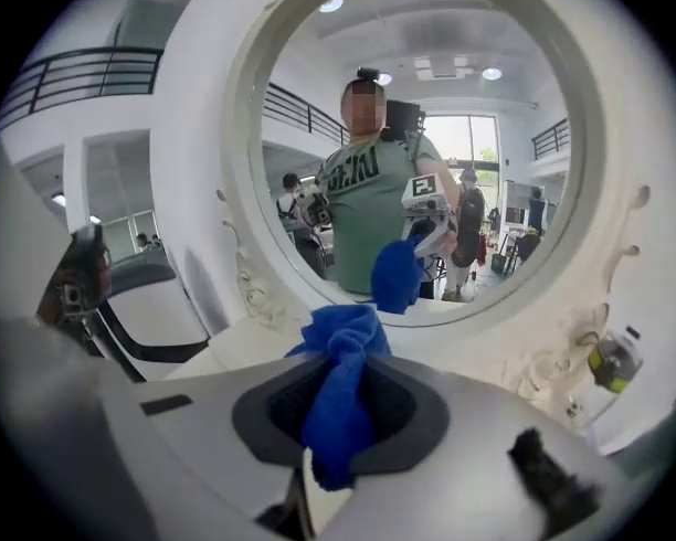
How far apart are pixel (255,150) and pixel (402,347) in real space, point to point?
39.8 centimeters

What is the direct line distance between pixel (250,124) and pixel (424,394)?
39.6 centimeters

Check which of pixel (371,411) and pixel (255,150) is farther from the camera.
Pixel (255,150)

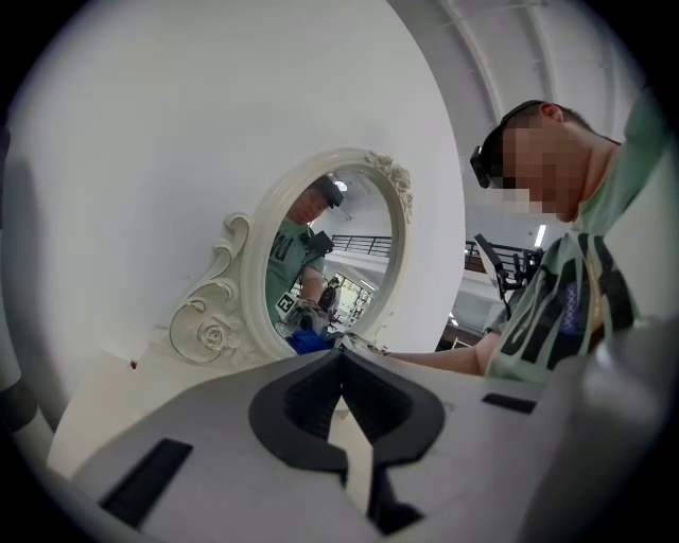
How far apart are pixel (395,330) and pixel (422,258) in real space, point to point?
38.7 centimeters

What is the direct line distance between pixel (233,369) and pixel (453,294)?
191.3 centimeters

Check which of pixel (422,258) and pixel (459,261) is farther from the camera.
Pixel (459,261)

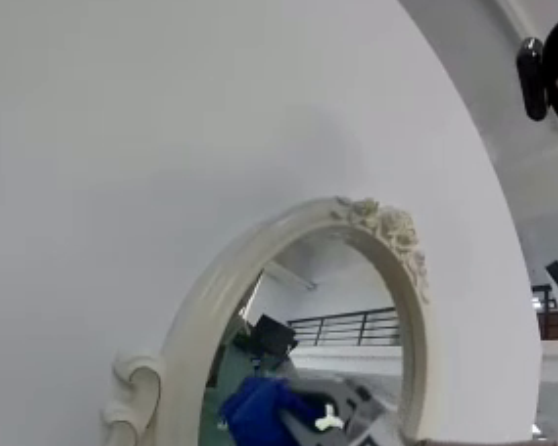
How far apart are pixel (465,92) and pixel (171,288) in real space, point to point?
527.9 centimeters

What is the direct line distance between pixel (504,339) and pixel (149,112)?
131.2 centimeters

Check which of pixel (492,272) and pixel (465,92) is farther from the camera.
Pixel (465,92)

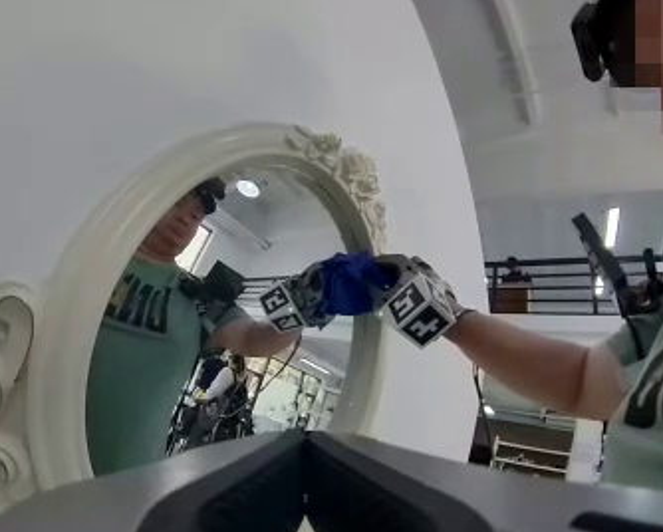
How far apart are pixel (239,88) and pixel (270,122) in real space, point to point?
6.4 centimeters

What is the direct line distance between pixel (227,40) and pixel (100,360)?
42.3 centimeters

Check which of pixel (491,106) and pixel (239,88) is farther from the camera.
Pixel (491,106)

